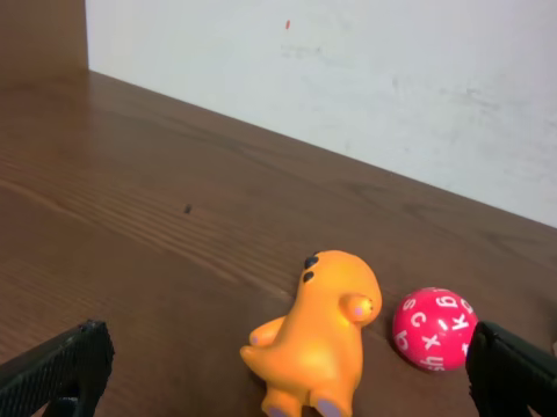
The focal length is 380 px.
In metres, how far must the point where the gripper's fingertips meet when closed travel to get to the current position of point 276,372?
0.14

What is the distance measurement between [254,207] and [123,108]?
0.987ft

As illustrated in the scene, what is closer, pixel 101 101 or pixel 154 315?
pixel 154 315

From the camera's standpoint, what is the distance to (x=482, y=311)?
14.83 inches

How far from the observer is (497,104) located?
0.51 metres

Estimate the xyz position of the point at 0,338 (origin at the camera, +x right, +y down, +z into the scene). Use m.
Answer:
(-0.185, 0.087, 0.251)

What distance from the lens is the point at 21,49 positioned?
55.8cm

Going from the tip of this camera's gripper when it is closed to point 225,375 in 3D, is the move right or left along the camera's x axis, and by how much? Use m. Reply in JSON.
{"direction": "left", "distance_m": 0.037}

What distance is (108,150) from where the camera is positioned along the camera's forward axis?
1.571 ft

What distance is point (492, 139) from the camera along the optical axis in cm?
53.4

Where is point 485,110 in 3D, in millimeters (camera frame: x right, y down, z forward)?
(289, -137, 518)

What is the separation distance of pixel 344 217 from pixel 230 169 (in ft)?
0.53

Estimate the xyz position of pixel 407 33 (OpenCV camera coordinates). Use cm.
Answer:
(17.5, -23.7, 50.4)

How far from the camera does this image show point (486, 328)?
0.285ft

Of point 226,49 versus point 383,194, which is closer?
point 383,194

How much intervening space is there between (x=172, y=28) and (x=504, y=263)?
0.59 metres

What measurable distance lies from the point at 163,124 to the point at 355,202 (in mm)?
309

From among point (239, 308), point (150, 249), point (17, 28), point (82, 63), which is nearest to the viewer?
point (239, 308)

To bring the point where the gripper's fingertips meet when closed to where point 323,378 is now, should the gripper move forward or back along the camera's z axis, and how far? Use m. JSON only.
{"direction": "forward", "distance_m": 0.122}

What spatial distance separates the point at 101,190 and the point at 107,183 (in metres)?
0.01

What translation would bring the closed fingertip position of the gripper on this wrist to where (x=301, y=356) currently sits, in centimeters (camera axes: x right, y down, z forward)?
(1.3, 5.3, 12.5)

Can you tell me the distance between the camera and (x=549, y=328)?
14.77 inches

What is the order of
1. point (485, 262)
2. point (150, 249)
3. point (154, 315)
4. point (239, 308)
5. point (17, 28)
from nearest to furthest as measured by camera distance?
point (154, 315) < point (239, 308) < point (150, 249) < point (485, 262) < point (17, 28)

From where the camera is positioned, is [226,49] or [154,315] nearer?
[154,315]

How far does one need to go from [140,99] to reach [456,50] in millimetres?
486

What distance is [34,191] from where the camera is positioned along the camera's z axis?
1.257ft

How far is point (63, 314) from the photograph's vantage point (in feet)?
0.91
